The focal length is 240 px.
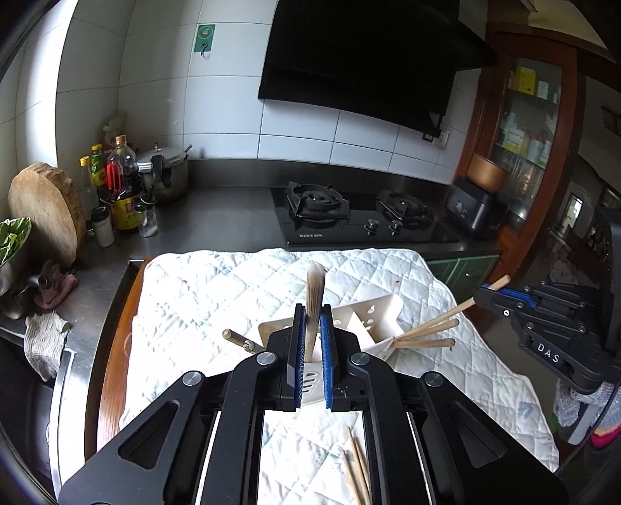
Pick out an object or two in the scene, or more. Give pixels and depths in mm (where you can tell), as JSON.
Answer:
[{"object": "black gas hob", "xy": [349, 217], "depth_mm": 857}, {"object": "pressure cooker", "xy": [167, 171], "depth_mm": 640}, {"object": "round chopping board", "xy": [46, 209]}, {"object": "white quilted cloth", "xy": [217, 287], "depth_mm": 453}, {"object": "cream utensil caddy", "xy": [378, 310], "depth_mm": 320}, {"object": "black cooker", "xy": [475, 209], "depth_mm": 911}]

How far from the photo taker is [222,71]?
2.243 ft

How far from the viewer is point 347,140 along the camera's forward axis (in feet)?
3.285

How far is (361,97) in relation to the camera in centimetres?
82.6

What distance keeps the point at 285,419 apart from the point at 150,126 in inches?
41.95

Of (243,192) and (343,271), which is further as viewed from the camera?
(243,192)

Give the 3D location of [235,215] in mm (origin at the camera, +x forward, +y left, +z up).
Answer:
(753, 254, 117)

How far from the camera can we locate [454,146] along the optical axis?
1.139 meters

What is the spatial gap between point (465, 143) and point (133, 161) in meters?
1.616

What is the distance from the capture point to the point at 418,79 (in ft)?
2.606

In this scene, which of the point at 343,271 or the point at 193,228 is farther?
the point at 193,228

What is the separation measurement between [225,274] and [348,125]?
2.770 feet

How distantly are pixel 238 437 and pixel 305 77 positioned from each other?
3.208ft

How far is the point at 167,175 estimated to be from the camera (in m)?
0.635

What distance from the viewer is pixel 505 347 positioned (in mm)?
1125

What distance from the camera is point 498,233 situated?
988 mm

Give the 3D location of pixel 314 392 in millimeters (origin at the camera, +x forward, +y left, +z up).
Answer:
(275, -1, -184)

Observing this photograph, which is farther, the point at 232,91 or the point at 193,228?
the point at 232,91
